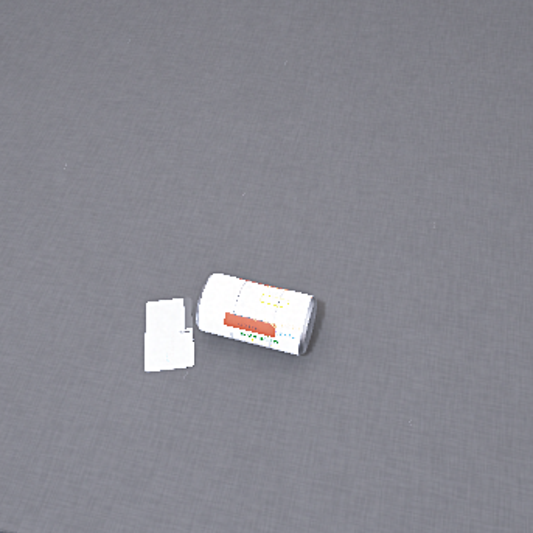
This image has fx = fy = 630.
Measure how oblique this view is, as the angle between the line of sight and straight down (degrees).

29

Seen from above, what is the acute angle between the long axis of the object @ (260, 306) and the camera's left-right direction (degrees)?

17

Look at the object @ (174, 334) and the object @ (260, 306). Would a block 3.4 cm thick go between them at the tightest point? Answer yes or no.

No.

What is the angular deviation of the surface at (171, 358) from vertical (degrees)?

90

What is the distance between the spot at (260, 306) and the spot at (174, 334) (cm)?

12.2

